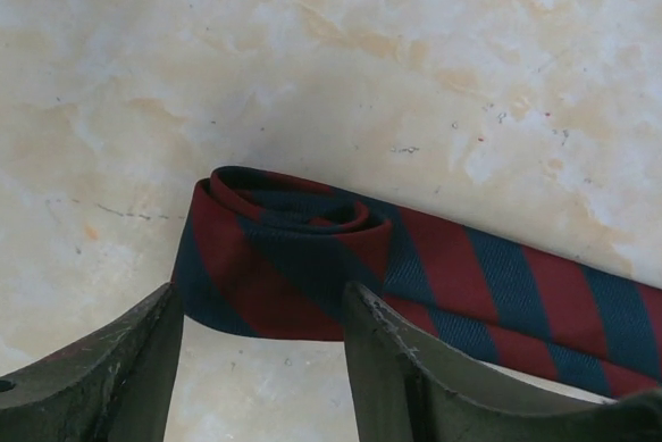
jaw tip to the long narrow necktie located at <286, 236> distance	1.9 centimetres
